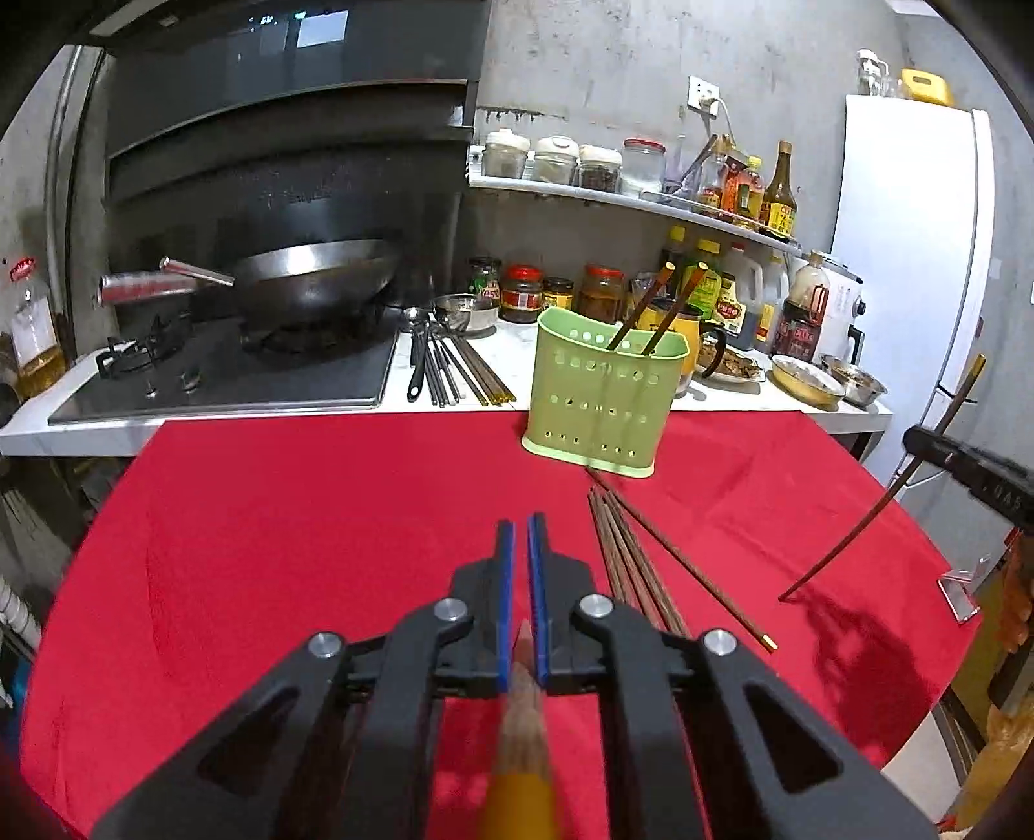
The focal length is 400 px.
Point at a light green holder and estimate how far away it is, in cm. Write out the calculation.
Pixel: (604, 400)
Endpoints: (532, 380), (671, 408)
Size in pixels = sqrt((671 - 532)**2 + (408 - 380)**2) = 142 px
Real size ~ 13.5 cm
Distance = focal length * real size / size in pixels = 400 * 13.5 / 142 = 38.0 cm
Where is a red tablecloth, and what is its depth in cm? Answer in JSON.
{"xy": [291, 517], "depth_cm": 29.5}
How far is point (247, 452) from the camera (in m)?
0.355
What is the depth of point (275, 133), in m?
0.502
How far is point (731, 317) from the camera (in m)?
0.842
